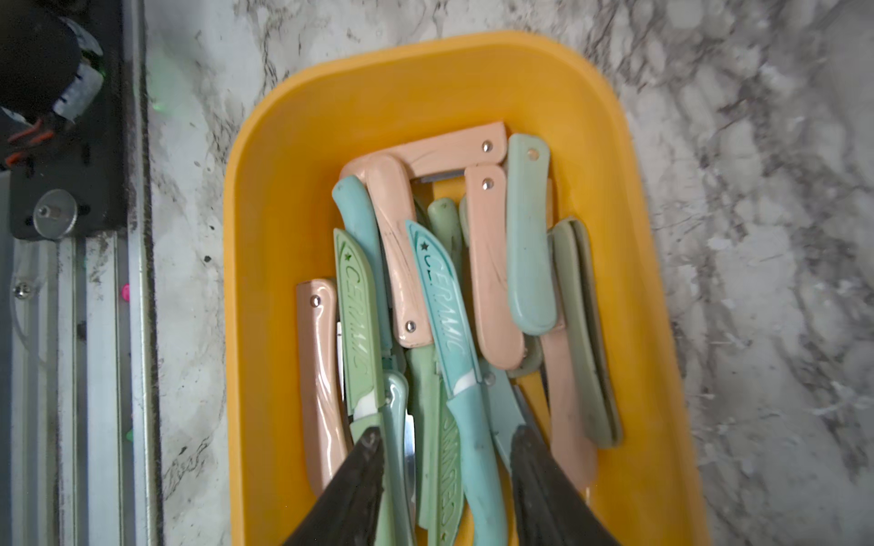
**The teal fruit knife at column 450, row 328, left or right of the fingertips, and how much, in mm? No need to be exact.**
5 millimeters to the right.

**I want to know how far the teal fruit knife at column 450, row 328 is from the camera.
[A] 148 millimeters
[B] 95 millimeters
[C] 60 millimeters**
A

**how far is the hand from the shallow yellow-orange tub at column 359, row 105 at the finger tips
[A] 66 millimeters
[B] 140 millimeters
[C] 31 millimeters**
B

